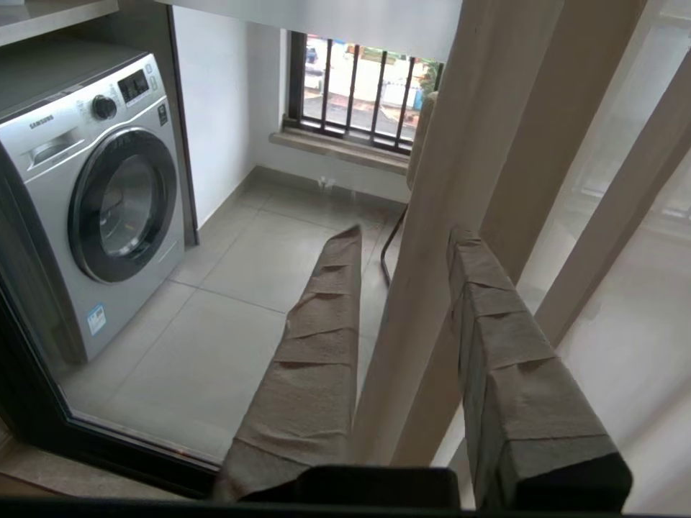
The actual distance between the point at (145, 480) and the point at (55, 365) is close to 0.43 metres.
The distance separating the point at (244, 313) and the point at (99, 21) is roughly 1.04 metres.
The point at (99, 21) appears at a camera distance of 1.47 metres.
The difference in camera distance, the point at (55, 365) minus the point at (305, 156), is -0.92 metres.
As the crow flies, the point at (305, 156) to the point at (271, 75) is 0.40 metres.
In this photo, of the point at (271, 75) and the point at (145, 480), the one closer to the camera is the point at (145, 480).
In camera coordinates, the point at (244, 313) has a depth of 1.73 metres.
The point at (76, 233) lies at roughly 1.23 metres from the camera.
